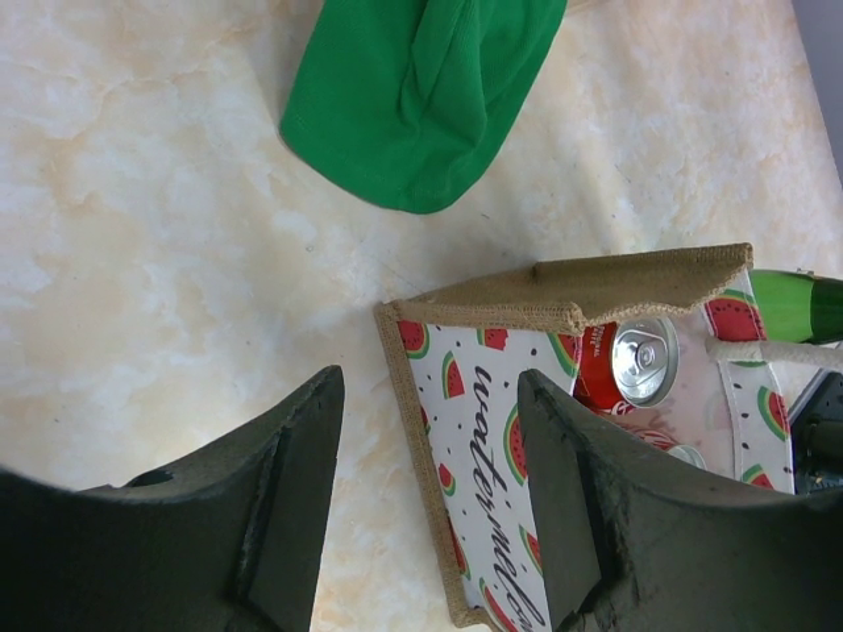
Ignoring sideways offset, the can @ (x=643, y=358) is ahead of the fingertips along the tool axis by 73 mm.
The left/right displacement of the can @ (x=643, y=358) relative to the tool tip is 109 mm to the right.
